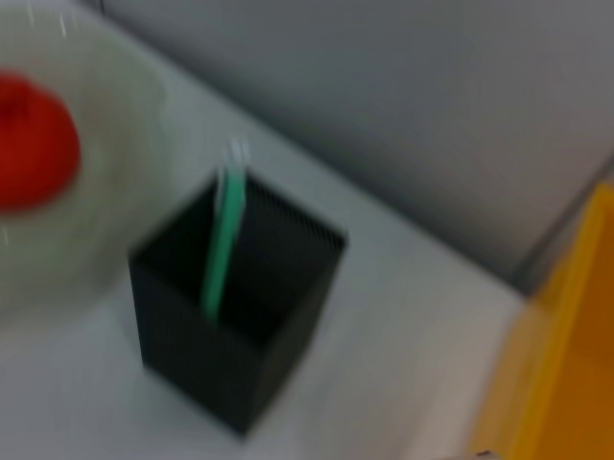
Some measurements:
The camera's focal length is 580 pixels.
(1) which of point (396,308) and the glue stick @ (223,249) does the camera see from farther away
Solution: point (396,308)
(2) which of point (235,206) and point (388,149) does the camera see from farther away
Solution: point (388,149)
